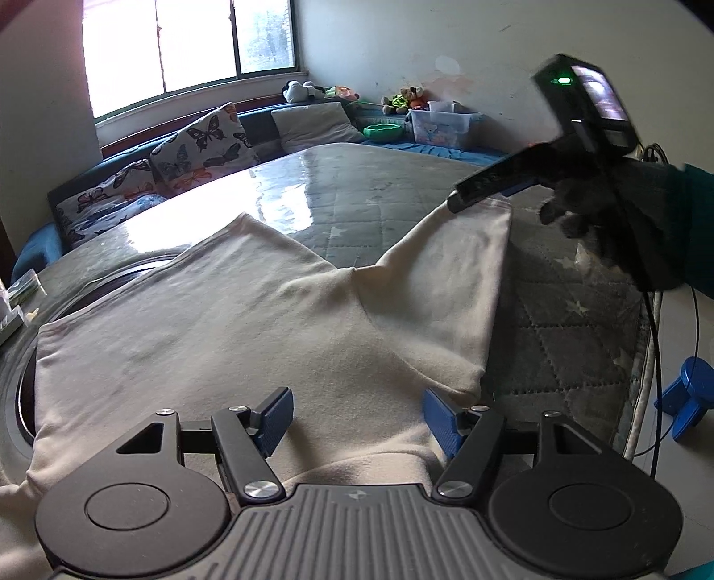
Is the point at column 134, row 286 more in the foreground than the quilted grey table cover located at column 357, row 210? Return a boolean. -> True
Is the point at column 516, row 291 more in the foreground than the point at column 355, row 371? Return a boolean. -> False
Is the point at column 136, row 199 more in the foreground than the point at column 368, row 136? Return a boolean. -> True
Is the point at column 180, row 228 more in the foreground than the point at column 336, row 93? Return a boolean. -> True
what's the real distance the quilted grey table cover located at column 357, row 210 to the point at column 355, row 371 -> 247mm.
